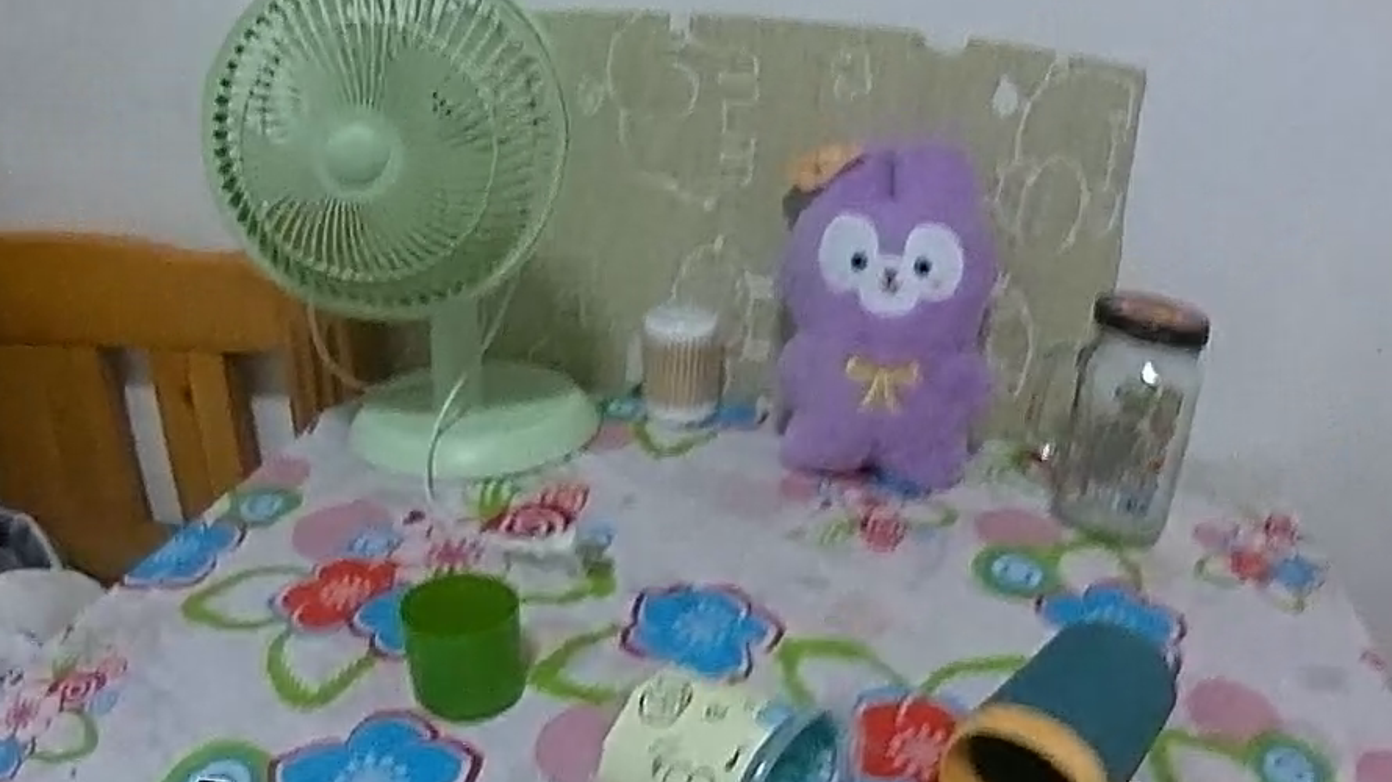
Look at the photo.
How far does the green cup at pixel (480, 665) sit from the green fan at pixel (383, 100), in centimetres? about 29.7 cm
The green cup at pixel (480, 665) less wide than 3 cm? no
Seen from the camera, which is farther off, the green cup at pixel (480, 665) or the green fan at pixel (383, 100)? the green fan
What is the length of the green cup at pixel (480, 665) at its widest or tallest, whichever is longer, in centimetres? about 6.7 cm
